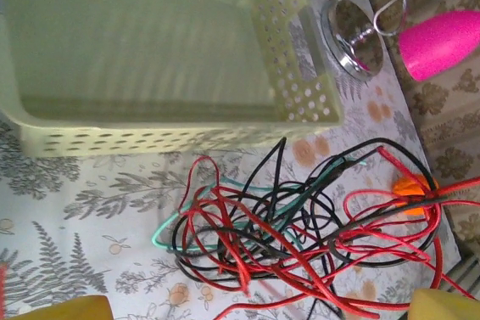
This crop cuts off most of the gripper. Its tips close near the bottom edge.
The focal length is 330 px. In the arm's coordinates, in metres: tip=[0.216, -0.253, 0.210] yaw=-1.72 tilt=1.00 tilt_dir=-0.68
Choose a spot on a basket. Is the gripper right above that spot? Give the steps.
Basket: pixel (114, 68)
Going straight down, the gripper lands at: (94, 312)
Offset right in the picture ~ -0.017 m (measured parallel to the ground, though from here the point appears right of the landing spot)
Offset up in the picture ~ 0.203 m
Picture right, in the arm's axes = (cos(yaw), sin(yaw)) = (cos(-1.72), sin(-1.72)) = (-0.149, -0.989)
Picture up, in the arm's axes = (-sin(yaw), cos(yaw)) = (0.989, -0.149)
Move = offset right * picture right + offset up * picture up = -0.017 * (-0.149, -0.989) + 0.203 * (0.989, -0.149) = (0.203, -0.013) m
Goal = tip + move = (0.216, -0.253) + (0.203, -0.013) = (0.419, -0.266) m
Length of the move = sqrt(0.203**2 + (-0.013)**2) = 0.203 m
Lined up (within 0.02 m)? 0.203 >= 0.02, so no
